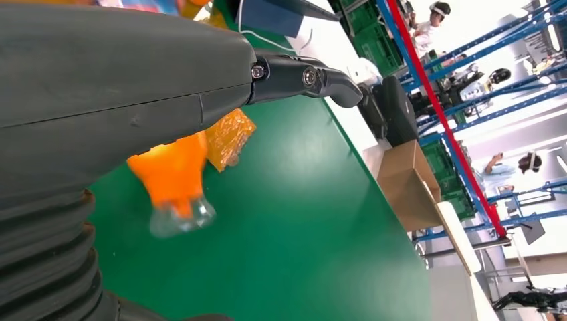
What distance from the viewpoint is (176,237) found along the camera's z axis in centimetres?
32.0
